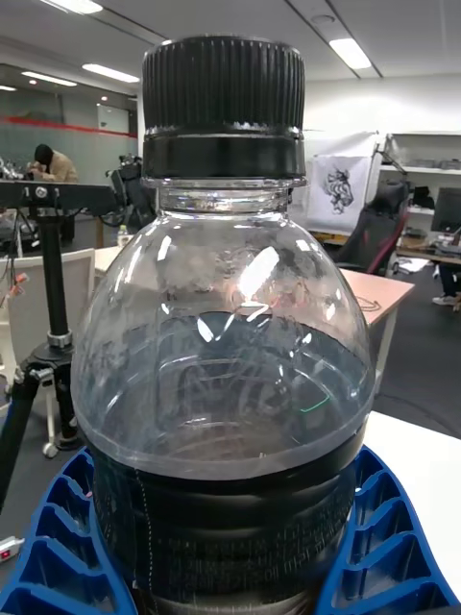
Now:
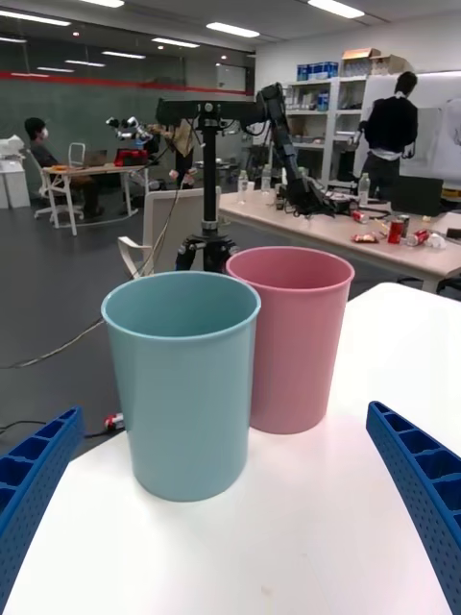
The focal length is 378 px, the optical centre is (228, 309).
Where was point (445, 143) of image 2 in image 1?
[317, 192]
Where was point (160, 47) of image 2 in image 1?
[32, 82]
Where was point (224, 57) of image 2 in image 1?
[104, 98]
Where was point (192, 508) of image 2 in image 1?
out of view
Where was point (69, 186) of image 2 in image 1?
out of view
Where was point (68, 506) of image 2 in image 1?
out of view
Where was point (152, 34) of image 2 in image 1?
[22, 67]
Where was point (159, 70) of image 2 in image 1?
[32, 105]
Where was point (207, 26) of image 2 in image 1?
[84, 67]
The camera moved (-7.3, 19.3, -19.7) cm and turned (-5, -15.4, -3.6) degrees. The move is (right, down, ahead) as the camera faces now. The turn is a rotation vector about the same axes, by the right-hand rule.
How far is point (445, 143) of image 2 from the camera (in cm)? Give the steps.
Match in image 1: (317, 192)
Lens distortion: small
Corrected for the turn = (317, 192) rotated by (5, 15.4, 3.6) degrees = (450, 149)
Parallax in y = 149 - 143 = 6 px, too small to triangulate
Depth ≈ 532.9 cm
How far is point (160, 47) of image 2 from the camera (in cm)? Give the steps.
Match in image 1: (32, 82)
Lens distortion: small
Corrected for the turn = (32, 82) rotated by (5, 15.4, 3.6) degrees = (155, 50)
Parallax in x = 155 - 160 = -5 px, too small to triangulate
Depth ≈ 663.7 cm
